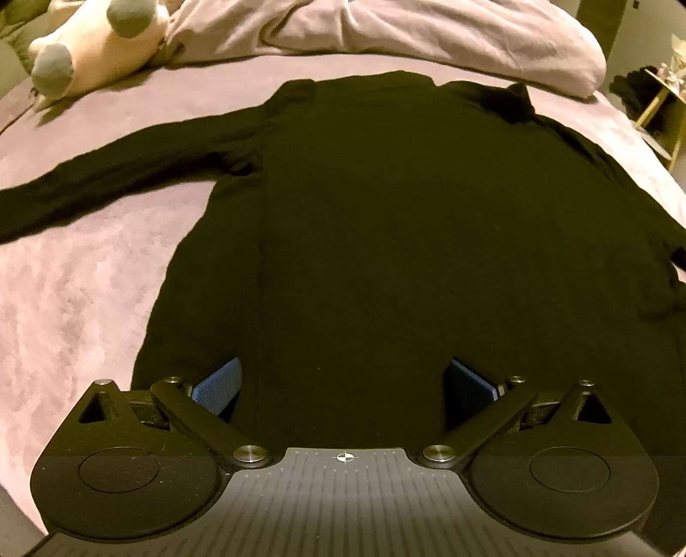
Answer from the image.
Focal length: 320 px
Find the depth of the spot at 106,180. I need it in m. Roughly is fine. 0.21 meters
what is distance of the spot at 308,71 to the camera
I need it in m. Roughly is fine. 0.37 meters
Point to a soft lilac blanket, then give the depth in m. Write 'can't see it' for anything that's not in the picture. 77,300, 0.16 meters
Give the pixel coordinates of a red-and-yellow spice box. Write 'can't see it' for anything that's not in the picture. can't see it
